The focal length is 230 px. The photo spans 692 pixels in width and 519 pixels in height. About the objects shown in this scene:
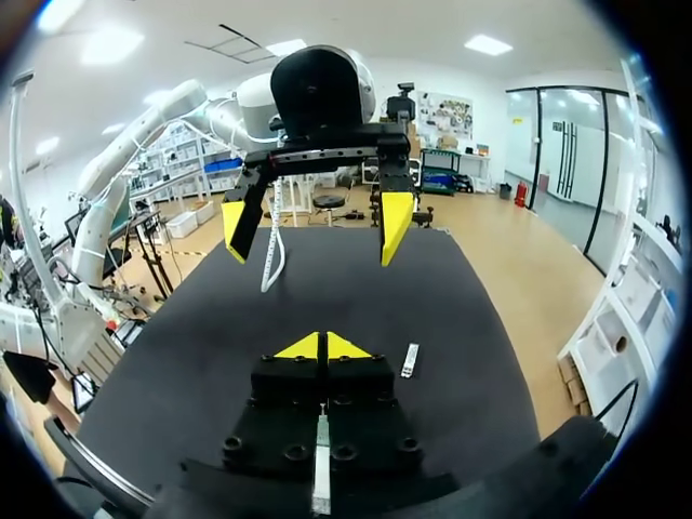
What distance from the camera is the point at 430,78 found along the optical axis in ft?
9.57

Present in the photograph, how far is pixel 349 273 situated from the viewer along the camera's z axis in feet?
1.56

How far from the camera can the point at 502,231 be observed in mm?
2168

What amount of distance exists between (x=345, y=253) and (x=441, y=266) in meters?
0.23

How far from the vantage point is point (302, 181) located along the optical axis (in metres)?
2.87

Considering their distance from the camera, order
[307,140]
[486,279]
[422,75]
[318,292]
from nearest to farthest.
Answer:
1. [307,140]
2. [318,292]
3. [486,279]
4. [422,75]

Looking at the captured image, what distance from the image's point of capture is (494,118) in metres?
2.99

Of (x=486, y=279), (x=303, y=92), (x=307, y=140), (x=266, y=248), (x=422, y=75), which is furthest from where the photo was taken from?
(x=422, y=75)

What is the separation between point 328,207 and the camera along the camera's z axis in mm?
2112

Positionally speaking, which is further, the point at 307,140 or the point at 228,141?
the point at 228,141

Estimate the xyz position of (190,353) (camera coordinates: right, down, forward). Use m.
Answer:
(-0.228, 0.167, 0.296)

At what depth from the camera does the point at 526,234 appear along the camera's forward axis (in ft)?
6.84

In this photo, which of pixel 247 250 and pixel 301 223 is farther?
pixel 301 223

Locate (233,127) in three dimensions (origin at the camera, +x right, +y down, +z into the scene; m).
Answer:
(-0.190, -0.243, 0.370)

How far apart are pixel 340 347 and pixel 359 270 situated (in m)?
0.39

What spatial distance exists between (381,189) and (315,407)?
0.12 metres

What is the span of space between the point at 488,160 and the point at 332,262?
4.65m

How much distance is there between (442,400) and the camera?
0.718ft

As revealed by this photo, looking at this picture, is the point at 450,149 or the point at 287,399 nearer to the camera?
the point at 287,399

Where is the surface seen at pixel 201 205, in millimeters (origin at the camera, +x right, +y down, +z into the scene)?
(-1919, -676, 2986)

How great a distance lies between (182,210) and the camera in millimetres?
3032

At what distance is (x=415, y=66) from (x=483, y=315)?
14.465 feet

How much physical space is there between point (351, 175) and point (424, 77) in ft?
7.81
